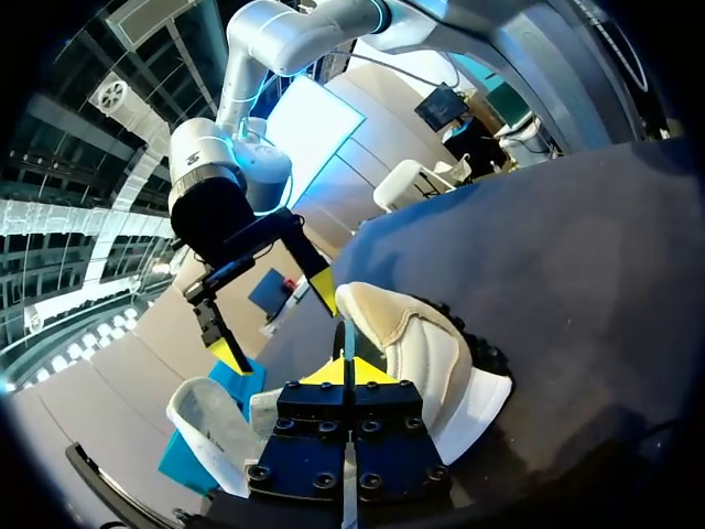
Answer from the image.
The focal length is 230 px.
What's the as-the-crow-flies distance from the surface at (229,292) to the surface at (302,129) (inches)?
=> 69.8 inches
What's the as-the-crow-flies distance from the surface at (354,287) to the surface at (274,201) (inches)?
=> 12.0 inches
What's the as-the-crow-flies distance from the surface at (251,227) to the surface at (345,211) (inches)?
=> 77.0 inches
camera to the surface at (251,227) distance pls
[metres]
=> 0.197 metres
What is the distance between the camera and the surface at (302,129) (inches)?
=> 59.9 inches
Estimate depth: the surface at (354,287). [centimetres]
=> 12.2 centimetres
